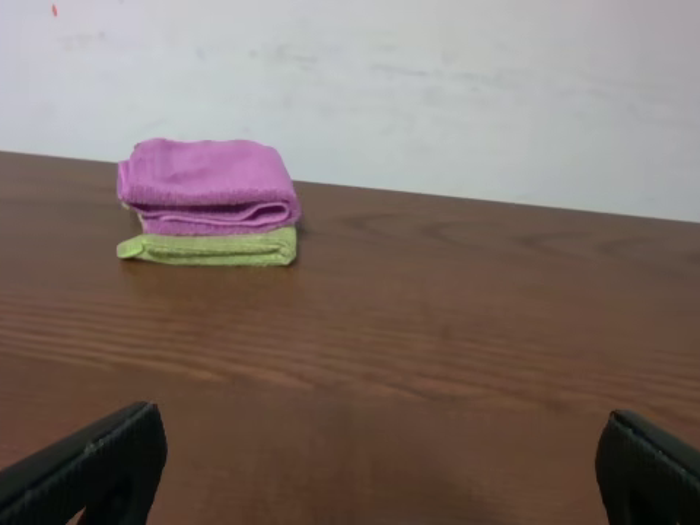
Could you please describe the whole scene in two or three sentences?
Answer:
Two folded cloths, a purple-pink one on top of a yellow-green one, are stacked on a brown wooden surface near its back edge. Behind the surface is a pale wall with a few faint marks. The dark tips of a gripper are visible in the lower left and lower right corners, and the rest of the surface is clear.
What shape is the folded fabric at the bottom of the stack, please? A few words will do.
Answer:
A flat, roughly rectangular fold
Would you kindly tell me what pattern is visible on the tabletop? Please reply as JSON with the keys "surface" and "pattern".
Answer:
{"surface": "tabletop", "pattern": "wood grain"}
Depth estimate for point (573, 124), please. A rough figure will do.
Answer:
About 58 centimetres
